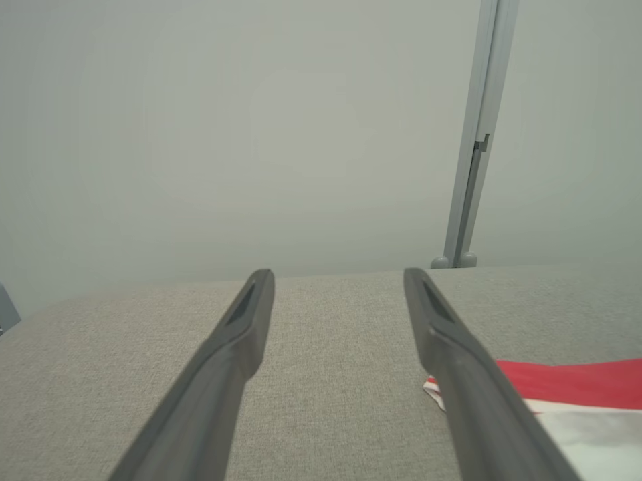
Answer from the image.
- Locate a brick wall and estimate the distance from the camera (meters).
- The camera can't see the brick wall from here.
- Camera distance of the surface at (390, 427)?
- Close to 0.206 m.
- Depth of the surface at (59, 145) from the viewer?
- I'd say 0.594 m.
